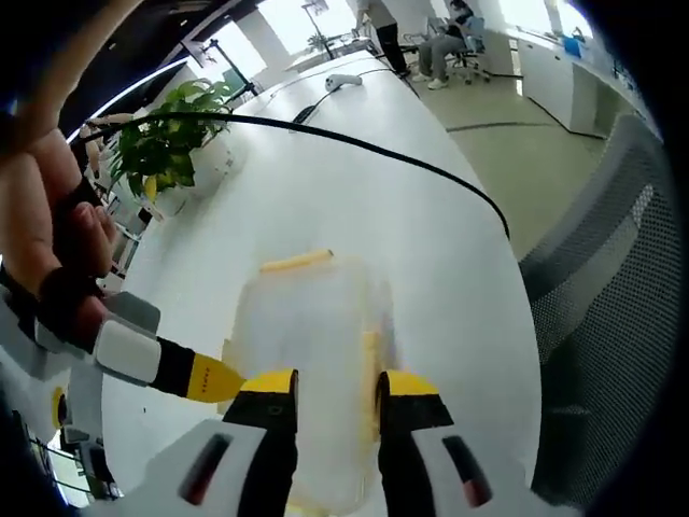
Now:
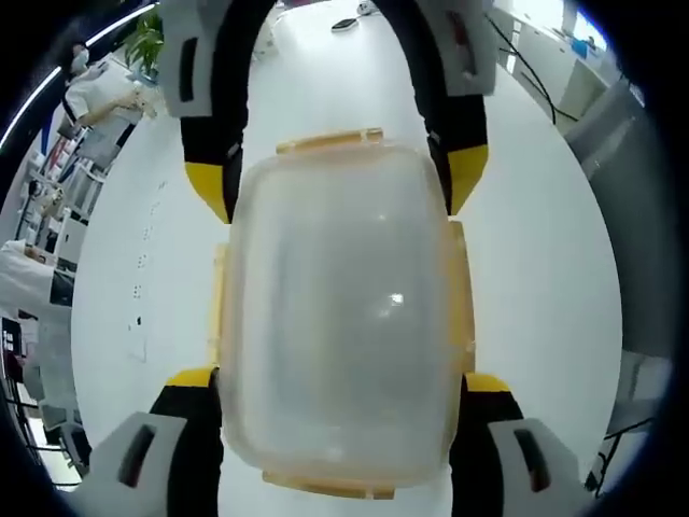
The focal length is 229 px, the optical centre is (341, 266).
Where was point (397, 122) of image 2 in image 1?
[271, 315]
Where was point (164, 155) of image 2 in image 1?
[159, 282]
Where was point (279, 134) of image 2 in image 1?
[207, 309]
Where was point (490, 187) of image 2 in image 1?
[325, 403]
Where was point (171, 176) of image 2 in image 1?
[161, 311]
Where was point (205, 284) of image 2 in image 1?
[175, 409]
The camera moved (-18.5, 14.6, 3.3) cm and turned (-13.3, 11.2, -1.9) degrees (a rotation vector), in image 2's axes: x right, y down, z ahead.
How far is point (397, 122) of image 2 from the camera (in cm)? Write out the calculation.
In image 1: (271, 315)
Lens distortion: too large to triangulate
Depth by eye ≈ 19.8 cm
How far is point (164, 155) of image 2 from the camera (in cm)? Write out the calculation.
In image 1: (159, 282)
Lens distortion: too large to triangulate
Depth by eye ≈ 29.9 cm
